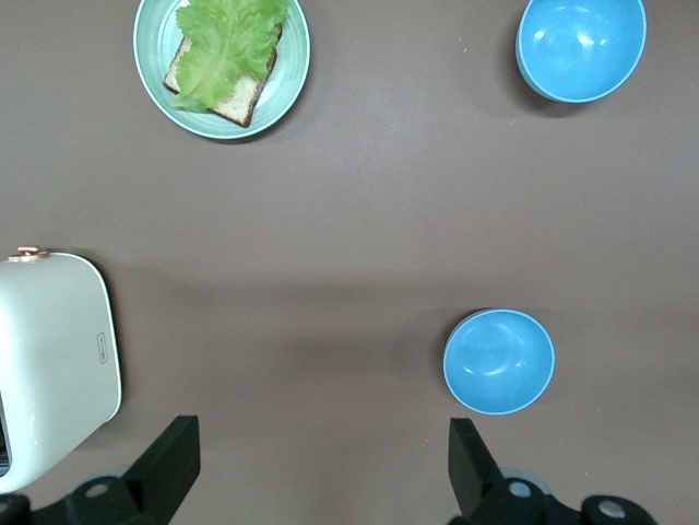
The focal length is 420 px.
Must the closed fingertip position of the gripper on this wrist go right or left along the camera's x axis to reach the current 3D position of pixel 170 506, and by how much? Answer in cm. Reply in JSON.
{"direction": "left", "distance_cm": 4.5}

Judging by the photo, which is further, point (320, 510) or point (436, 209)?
point (320, 510)

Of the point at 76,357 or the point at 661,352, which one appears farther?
the point at 661,352

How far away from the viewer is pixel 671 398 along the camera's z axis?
56.9 cm

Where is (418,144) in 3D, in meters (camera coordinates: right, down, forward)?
(0.080, -0.148, 0.513)

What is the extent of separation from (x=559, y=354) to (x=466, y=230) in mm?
211

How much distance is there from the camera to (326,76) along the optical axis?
1.638 feet

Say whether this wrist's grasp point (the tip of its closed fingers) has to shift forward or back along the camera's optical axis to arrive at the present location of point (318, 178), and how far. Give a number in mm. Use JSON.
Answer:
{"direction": "forward", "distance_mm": 356}

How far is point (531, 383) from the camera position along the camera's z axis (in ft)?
1.736

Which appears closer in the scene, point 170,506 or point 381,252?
point 170,506

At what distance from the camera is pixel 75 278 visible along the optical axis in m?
0.493

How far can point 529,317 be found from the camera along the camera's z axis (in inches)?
20.41

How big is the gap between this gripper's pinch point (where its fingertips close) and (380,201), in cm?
39.1

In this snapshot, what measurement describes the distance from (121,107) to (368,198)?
0.318 metres

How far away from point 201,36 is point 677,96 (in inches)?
21.88

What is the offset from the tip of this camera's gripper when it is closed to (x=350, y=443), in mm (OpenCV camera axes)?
(6, 181, 420)

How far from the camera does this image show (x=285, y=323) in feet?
1.815

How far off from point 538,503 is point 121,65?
590 millimetres

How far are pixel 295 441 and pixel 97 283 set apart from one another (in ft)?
1.083

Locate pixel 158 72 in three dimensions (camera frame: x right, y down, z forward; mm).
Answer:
(-225, -226, 488)

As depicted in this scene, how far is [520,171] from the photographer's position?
1.698 feet

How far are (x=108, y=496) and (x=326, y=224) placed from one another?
1.455 ft

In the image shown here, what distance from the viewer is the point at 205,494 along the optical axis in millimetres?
600

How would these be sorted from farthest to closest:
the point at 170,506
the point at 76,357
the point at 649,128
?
1. the point at 649,128
2. the point at 76,357
3. the point at 170,506

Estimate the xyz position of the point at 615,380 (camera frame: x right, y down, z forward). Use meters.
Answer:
(0.353, 0.152, 0.565)

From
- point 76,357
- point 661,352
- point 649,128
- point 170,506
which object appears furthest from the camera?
point 661,352

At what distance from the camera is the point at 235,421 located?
579 millimetres
